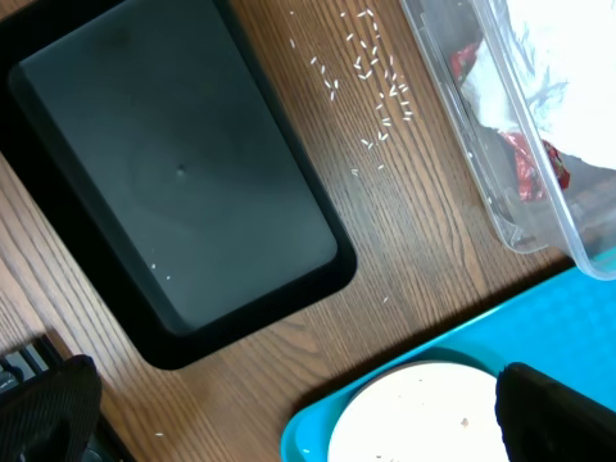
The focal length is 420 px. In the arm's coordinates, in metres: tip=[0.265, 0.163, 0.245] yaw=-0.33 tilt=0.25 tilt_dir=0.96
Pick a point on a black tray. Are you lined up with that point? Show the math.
Black tray: pixel (194, 220)
Spot straight below the gripper: (279, 206)
Gap right in the image ≈ -0.069 m
Gap up in the image ≈ -0.011 m
Image right, in the arm's axes = (cos(yaw), sin(yaw)) = (cos(-0.33), sin(-0.33)) = (0.946, -0.324)
Image up, in the arm's axes = (-sin(yaw), cos(yaw)) = (0.324, 0.946)
Move = gap right × image right + gap up × image up = -0.069 × (0.946, -0.324) + (-0.011) × (0.324, 0.946) = (-0.069, 0.012) m
Goal = tip + move = (0.265, 0.163) + (-0.069, 0.012) = (0.196, 0.175) m
Distance to move = √((-0.069)² + 0.012²) = 0.070 m
Lined up (within 0.02 m)? 0.070 ≥ 0.02, so no
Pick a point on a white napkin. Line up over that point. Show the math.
White napkin: pixel (599, 50)
Spot straight below the gripper: (279, 206)
Gap right in the image ≈ 0.212 m
Gap up in the image ≈ 0.114 m
Image right, in the arm's axes = (cos(yaw), sin(yaw)) = (cos(-0.33), sin(-0.33)) = (0.946, -0.324)
Image up, in the arm's axes = (-sin(yaw), cos(yaw)) = (0.324, 0.946)
Move = gap right × image right + gap up × image up = 0.212 × (0.946, -0.324) + 0.114 × (0.324, 0.946) = (0.237, 0.039) m
Goal = tip + move = (0.265, 0.163) + (0.237, 0.039) = (0.502, 0.202) m
Distance to move = √(0.237² + 0.039²) = 0.240 m
Lined up before the move (within 0.02 m)? 0.240 ≥ 0.02, so no
